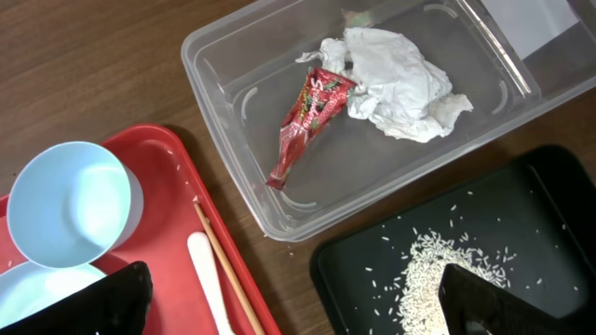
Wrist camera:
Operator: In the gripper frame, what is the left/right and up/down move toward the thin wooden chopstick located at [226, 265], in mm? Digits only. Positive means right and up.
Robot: (-70, -145)
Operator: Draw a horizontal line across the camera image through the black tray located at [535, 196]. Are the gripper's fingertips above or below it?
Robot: below
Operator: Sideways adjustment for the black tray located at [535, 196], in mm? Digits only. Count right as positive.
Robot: 247
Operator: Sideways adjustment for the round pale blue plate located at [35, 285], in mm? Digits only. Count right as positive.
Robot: -271
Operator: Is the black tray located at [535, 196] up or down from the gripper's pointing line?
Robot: down
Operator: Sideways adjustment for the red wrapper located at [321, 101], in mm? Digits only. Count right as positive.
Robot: 26
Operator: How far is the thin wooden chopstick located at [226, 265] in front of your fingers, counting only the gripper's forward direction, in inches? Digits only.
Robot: 6.4
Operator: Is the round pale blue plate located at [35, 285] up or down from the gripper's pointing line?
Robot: down
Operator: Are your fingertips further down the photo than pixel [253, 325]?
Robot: no
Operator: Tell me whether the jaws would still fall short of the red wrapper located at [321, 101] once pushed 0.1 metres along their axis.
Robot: yes
